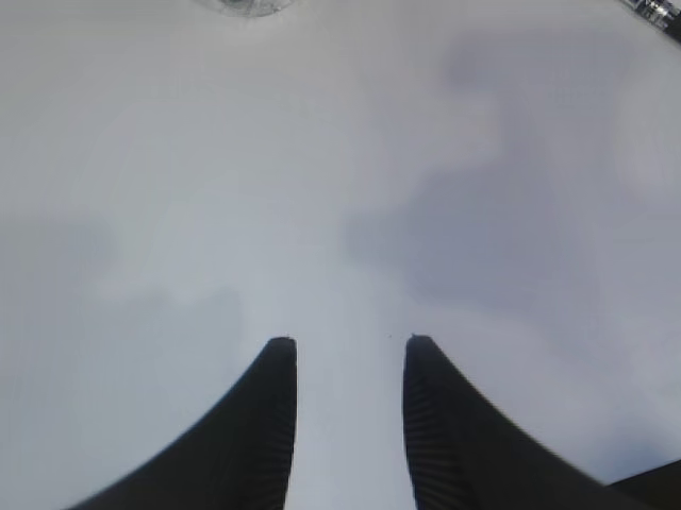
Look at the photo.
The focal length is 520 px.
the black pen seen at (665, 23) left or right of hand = right
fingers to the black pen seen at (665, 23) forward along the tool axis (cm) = 19.1
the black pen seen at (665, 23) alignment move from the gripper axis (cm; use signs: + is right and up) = 16.3, 7.8
